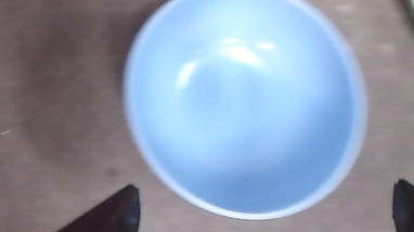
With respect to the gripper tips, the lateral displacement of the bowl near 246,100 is 15 millimeters to the left.
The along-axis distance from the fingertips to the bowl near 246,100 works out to 188 millimeters.
